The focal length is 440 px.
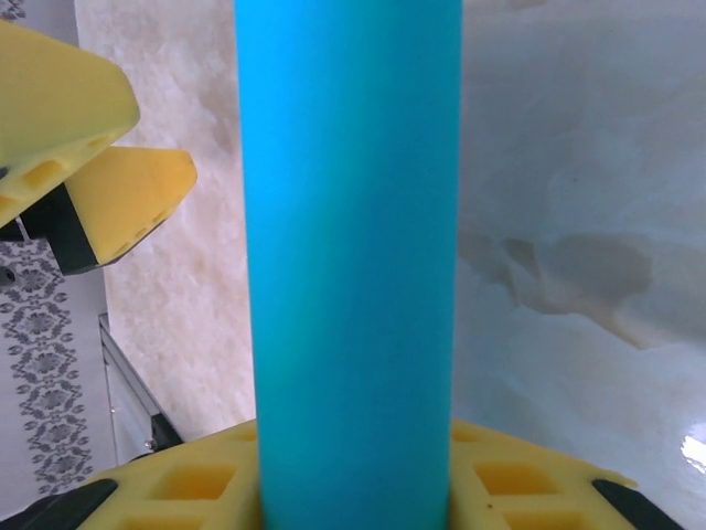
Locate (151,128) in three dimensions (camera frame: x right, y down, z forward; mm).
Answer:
(-153, -107, 326)

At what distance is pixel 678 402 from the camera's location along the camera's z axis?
4.25 inches

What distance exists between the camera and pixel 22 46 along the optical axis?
80mm

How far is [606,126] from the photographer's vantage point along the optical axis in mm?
109

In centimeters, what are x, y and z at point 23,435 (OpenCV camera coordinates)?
(-42.4, 21.3, 55.1)

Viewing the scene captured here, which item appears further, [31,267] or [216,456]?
[31,267]

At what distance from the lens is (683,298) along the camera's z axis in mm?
104

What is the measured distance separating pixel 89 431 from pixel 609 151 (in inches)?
27.77

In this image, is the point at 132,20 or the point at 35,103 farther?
the point at 132,20

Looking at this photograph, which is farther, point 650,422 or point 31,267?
point 31,267

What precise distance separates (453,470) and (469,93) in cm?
11.2

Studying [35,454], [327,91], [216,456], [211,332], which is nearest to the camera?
[327,91]

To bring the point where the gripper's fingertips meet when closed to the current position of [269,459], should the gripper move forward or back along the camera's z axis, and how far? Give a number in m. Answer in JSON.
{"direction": "back", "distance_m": 0.031}

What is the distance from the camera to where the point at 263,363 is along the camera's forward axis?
6.1 centimetres

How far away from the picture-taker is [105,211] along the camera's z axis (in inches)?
7.26

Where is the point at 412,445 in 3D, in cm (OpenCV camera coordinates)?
(0.8, 2.4, 5.9)

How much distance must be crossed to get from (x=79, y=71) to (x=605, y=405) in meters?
0.153

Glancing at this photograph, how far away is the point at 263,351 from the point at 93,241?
0.160 m

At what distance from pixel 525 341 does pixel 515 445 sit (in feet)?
0.221

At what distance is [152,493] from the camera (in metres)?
0.062

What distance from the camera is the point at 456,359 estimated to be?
0.513ft

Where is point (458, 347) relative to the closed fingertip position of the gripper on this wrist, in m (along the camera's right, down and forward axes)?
(0.037, -0.008, 0.062)

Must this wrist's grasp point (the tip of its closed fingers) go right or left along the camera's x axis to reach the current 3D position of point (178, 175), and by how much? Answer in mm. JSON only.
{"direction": "left", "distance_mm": 78}

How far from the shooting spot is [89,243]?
7.25 inches

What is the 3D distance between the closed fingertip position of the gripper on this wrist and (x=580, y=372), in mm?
73

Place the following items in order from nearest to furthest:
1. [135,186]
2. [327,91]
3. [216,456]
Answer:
[327,91]
[216,456]
[135,186]
